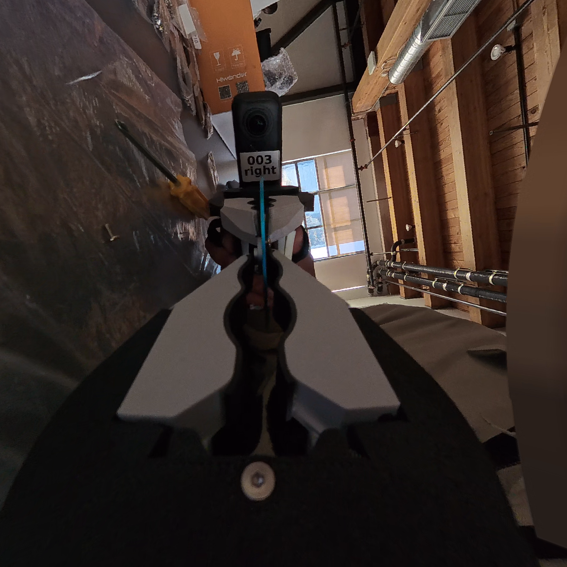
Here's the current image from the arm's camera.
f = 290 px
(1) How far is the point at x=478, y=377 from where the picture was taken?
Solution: 31 centimeters.
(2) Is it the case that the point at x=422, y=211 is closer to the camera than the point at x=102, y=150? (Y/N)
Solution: N.
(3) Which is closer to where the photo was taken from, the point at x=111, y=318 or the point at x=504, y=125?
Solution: The point at x=111, y=318.
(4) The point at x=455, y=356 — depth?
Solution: 34 centimeters.
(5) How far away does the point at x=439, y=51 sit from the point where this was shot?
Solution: 408 centimeters.
